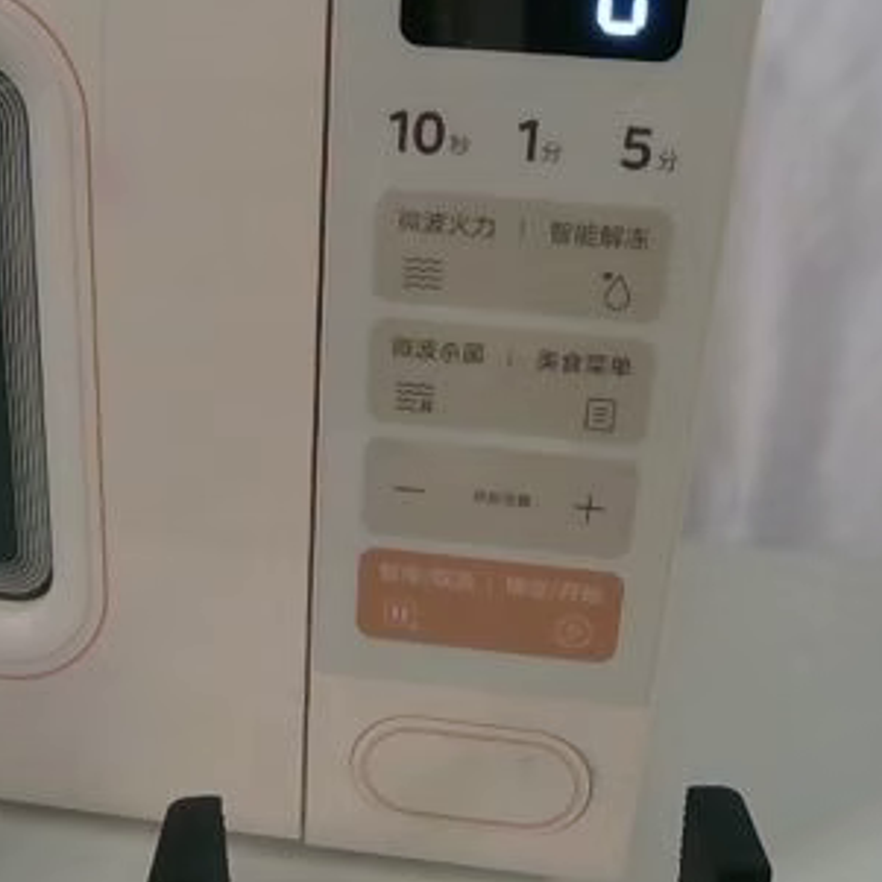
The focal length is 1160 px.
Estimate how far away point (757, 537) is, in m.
0.554
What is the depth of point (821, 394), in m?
0.530
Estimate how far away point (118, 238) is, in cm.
24.0
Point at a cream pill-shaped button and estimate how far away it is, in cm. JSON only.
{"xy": [490, 775], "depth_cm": 27.4}
